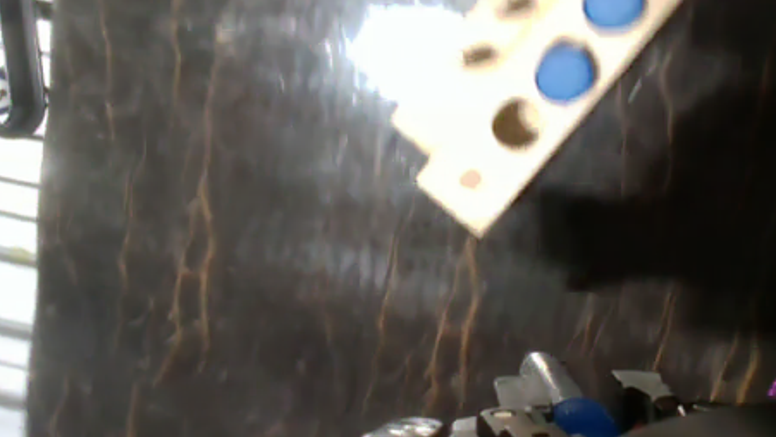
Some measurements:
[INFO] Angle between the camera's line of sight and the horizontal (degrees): 74
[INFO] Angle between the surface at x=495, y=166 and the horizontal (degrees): 3
